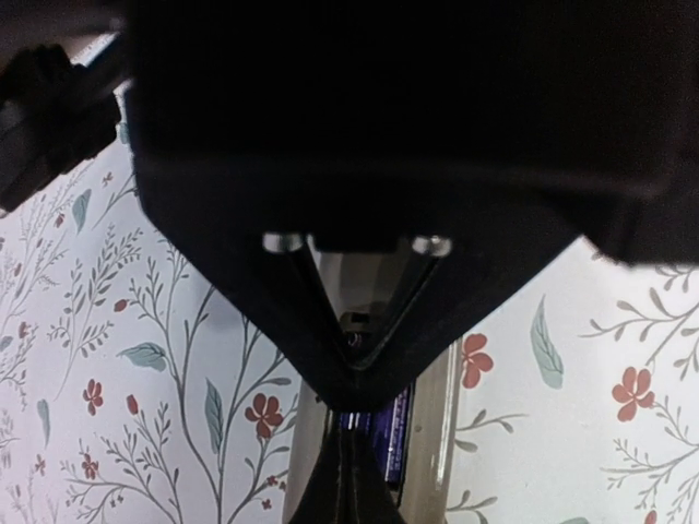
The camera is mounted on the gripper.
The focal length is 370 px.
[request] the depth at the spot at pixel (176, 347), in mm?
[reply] Approx. 143 millimeters
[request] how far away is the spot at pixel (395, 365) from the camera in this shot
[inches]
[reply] Approx. 3.1 inches
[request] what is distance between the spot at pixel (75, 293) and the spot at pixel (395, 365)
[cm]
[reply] Approx. 18.7 centimeters
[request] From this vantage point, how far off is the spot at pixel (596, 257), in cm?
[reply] Approx. 11.7 centimeters
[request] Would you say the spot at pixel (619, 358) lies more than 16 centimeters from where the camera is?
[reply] No
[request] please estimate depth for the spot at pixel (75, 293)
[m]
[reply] Approx. 0.171 meters
